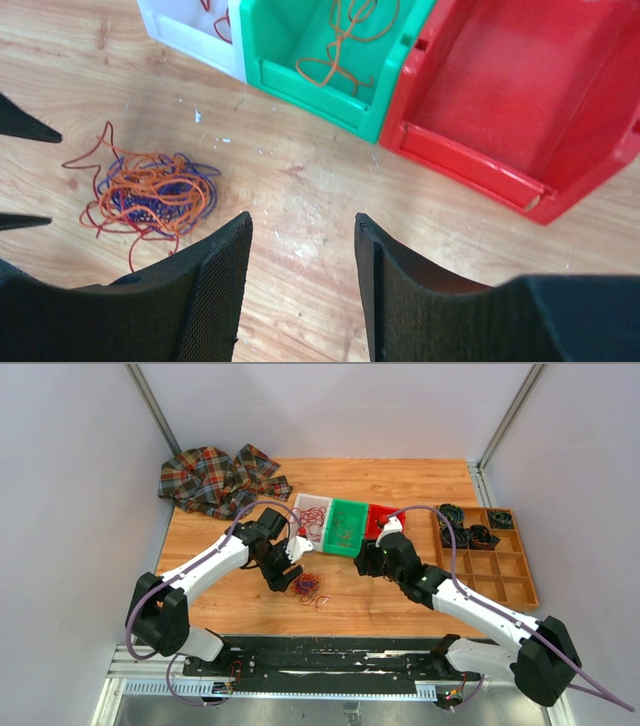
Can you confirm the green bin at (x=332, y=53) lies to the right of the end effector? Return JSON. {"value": true}
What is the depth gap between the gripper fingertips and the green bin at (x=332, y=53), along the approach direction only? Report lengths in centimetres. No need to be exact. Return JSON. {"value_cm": 18}
